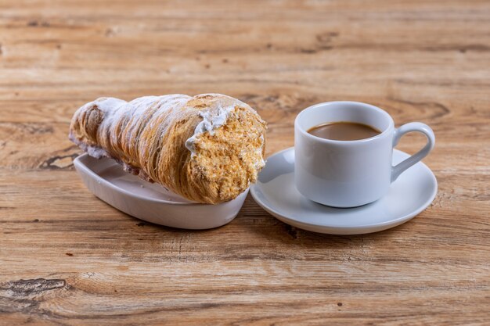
Question: Report the point-to-point distance between the coffee crema seen at (344, 130) and the white coffee cup seen at (349, 157). Tell me briefly.
Answer: Around 1.6 in, point to point.

Question: Report the point-to-point distance between the flaky puff pastry seen at (177, 141) and the rim of cup seen at (344, 102). Tell me briefly.
Answer: Around 5.1 in, point to point.

Question: Report the point-to-point distance between the spot at pixel (289, 220) and the white saucer seen at (343, 218). Tell me briefly.
Answer: Around 1.5 in, point to point.

Question: Report the point-to-point distance between the cup handle seen at (418, 154) and the spot at pixel (209, 126). Tell me briefly.
Answer: Around 5.7 in, point to point.

Question: Report the point-to-point distance between the spot at pixel (15, 227) and the spot at pixel (443, 123). Tell me briefly.
Answer: Around 13.5 in, point to point.

Question: How far into the scene is the white saucer seen at (343, 218), counting from the camera? Tell me briefly.
Answer: It's roughly 24.6 in from the lens.

Question: At what distance from the camera does the rim of cup seen at (344, 102) appear? Tell me briefly.
Answer: It's about 26.0 in away.

